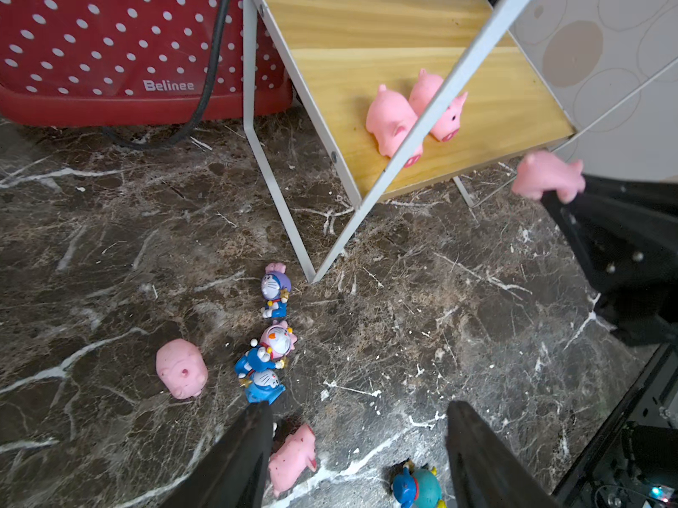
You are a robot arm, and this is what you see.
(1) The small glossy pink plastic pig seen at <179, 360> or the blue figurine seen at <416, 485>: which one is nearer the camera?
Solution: Looks like the small glossy pink plastic pig.
